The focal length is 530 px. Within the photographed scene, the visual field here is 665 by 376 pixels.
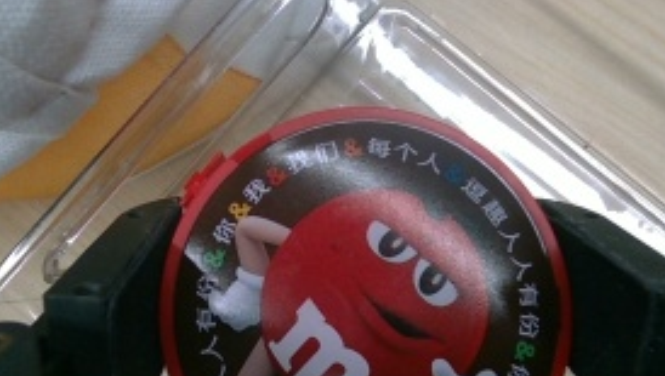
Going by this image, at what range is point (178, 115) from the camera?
0.454 feet

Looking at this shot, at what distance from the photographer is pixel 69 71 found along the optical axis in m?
0.075

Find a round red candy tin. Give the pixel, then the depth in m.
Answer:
(365, 302), 0.069 m

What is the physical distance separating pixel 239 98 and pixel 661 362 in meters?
0.117

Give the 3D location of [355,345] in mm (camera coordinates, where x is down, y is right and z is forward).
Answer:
(21, 3, 69)

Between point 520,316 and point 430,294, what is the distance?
0.014m

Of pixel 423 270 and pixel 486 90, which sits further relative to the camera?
pixel 486 90

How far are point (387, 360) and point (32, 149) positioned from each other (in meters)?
0.067

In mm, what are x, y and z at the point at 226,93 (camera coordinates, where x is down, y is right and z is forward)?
(-26, -29, 146)

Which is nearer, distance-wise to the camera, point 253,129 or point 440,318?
point 440,318

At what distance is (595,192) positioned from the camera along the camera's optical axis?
17.1 cm

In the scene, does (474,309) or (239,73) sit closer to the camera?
(474,309)

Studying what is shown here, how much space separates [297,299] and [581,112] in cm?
14.0

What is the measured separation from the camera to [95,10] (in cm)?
7.5

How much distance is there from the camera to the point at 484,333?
0.234 ft

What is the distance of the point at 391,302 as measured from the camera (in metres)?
0.069

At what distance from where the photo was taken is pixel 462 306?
71 mm

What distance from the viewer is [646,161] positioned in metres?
0.173
